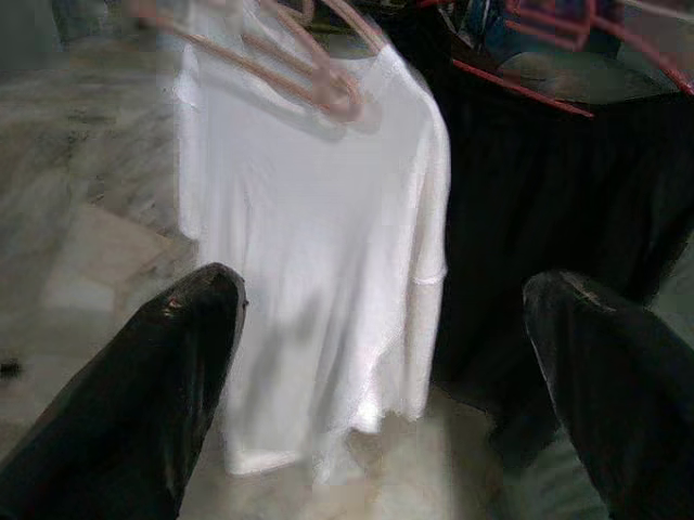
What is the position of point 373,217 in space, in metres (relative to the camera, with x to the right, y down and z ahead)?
(0.024, -0.034, 0.374)

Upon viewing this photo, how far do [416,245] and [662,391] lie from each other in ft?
0.988

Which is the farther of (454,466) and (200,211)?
(454,466)

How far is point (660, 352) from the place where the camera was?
6.6cm

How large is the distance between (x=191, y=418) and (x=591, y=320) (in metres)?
0.072

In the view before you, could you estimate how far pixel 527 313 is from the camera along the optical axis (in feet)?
0.342

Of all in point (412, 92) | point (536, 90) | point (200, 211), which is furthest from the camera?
point (200, 211)

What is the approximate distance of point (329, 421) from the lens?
0.499 metres

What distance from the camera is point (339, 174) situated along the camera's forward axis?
15.14 inches

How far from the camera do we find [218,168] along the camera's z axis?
1.845 feet

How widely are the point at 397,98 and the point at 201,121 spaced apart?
345 mm

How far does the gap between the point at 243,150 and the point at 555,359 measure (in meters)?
0.460

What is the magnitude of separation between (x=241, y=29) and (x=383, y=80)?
0.648ft

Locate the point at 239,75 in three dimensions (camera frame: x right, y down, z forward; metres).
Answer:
(-0.110, -0.188, 0.451)

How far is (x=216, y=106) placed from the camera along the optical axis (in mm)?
518

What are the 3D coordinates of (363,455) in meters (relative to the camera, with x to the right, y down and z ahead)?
(0.035, 0.371, 0.812)

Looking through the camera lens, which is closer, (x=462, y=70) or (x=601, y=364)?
(x=601, y=364)

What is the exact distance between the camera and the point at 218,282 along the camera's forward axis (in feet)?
0.308

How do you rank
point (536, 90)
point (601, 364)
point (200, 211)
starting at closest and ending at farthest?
point (601, 364), point (536, 90), point (200, 211)

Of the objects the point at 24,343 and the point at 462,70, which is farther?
the point at 24,343

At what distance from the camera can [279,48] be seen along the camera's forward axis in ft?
1.306

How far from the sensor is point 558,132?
1.319ft

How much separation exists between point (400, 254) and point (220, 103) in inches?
11.50
